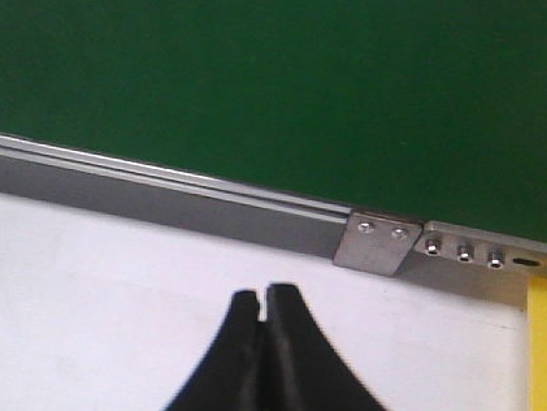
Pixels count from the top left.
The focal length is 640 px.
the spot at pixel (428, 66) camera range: 32.6 centimetres
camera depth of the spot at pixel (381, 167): 30.1 centimetres
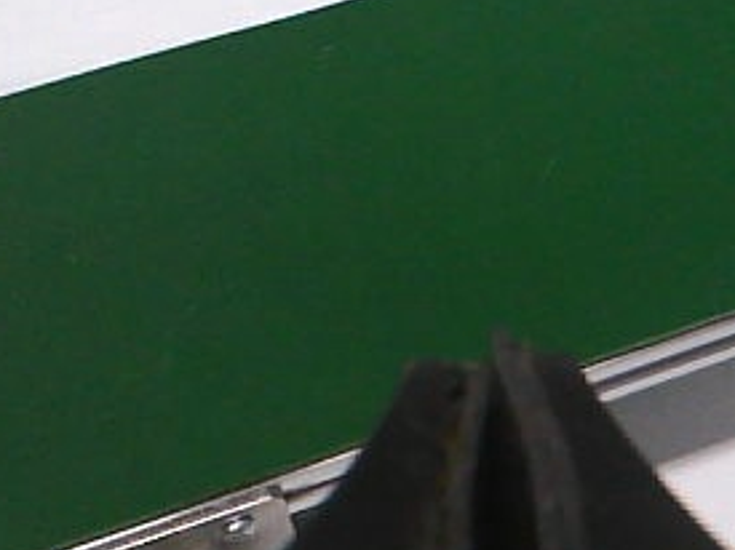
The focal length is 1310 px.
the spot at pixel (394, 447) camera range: 9.6 centimetres
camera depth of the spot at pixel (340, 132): 38.0 centimetres
